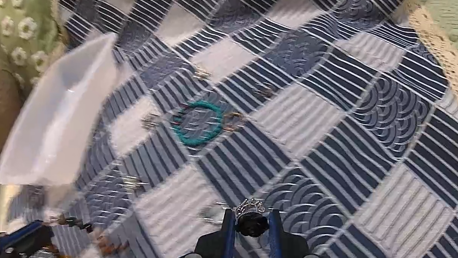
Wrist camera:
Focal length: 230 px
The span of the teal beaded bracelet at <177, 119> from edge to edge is 5.6 cm.
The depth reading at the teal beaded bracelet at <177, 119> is 26.4 cm.
